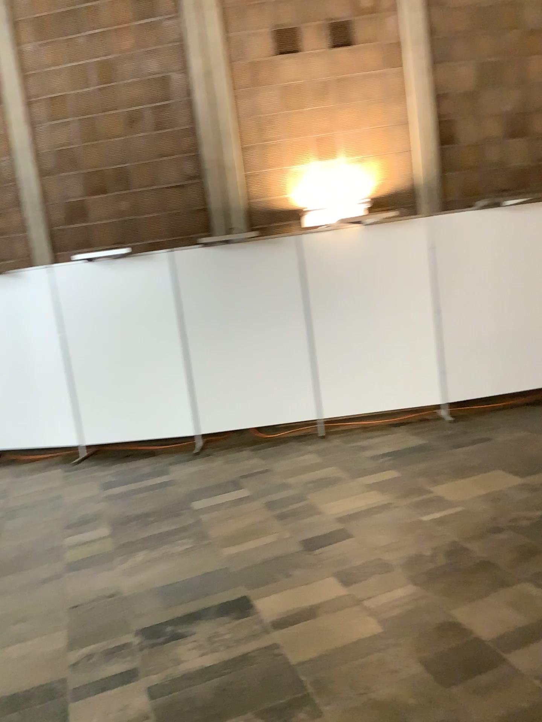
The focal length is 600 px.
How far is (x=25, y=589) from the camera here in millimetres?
3500

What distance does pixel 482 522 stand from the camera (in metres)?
3.56

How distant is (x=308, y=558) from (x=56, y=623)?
1.38 meters

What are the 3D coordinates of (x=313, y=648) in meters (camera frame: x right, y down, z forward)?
(0.19, 1.30, 2.61)

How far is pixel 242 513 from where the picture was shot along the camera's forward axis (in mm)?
4195

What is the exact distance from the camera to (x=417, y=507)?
3.87 m

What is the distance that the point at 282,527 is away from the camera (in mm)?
3873

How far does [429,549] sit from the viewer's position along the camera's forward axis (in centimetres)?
330

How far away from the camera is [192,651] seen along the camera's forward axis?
2.70m

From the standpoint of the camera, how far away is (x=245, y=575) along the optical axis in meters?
3.31

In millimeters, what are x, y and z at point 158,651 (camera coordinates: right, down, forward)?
(-511, 1368, 2730)

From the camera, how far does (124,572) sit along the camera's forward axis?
354cm

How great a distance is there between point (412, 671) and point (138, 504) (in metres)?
2.74

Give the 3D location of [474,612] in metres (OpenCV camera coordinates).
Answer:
(0.93, 1.18, 2.70)
